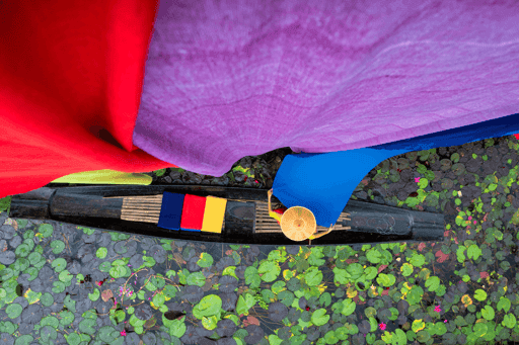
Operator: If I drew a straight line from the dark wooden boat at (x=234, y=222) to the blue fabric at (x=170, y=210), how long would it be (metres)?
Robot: 0.80 metres.
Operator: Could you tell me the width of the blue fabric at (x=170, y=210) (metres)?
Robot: 0.27 metres.
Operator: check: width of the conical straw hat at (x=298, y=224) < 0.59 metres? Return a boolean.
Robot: True
